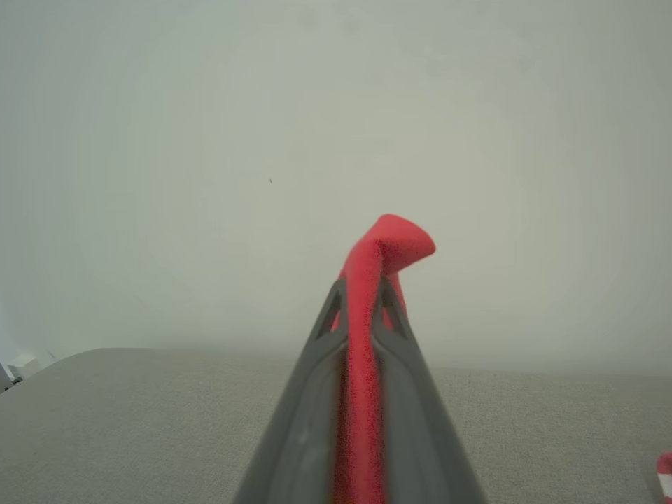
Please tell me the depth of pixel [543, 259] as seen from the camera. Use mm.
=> 421 millimetres.
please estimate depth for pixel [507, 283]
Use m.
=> 0.444 metres.
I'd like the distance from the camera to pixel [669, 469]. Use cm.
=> 18.2 centimetres.
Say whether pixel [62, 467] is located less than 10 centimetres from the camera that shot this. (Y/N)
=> N.
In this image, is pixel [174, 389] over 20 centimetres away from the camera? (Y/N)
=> Y.
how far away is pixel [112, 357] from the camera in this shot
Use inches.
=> 20.2 inches.
